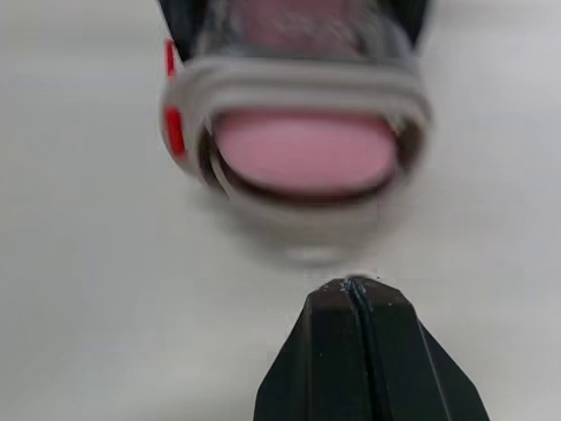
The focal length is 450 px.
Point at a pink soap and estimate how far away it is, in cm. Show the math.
Location: (304, 152)
Edge pixels: (219, 152), (395, 156)
Apparent size = √((395 - 219)² + (156 - 152)²) = 176 px
Real size ≈ 4.8 cm
Distance = focal length · real size / apparent size = 450 · 4.8 / 176 = 12.3 cm
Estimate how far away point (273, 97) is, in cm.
11.2
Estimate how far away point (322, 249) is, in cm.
15.4
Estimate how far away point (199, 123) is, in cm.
11.6
